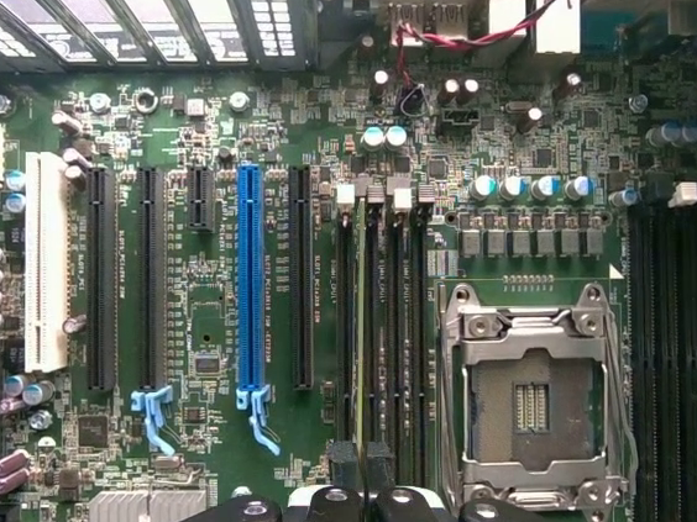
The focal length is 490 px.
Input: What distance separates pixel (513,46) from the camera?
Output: 0.193 m.
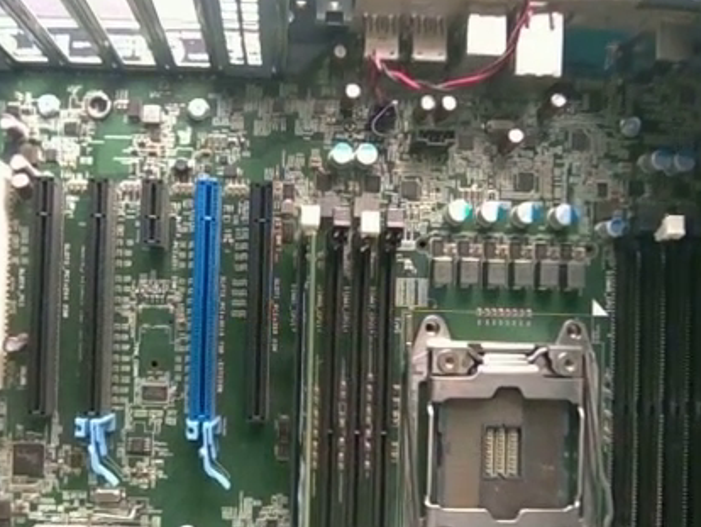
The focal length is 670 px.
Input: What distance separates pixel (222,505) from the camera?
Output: 0.249 m.
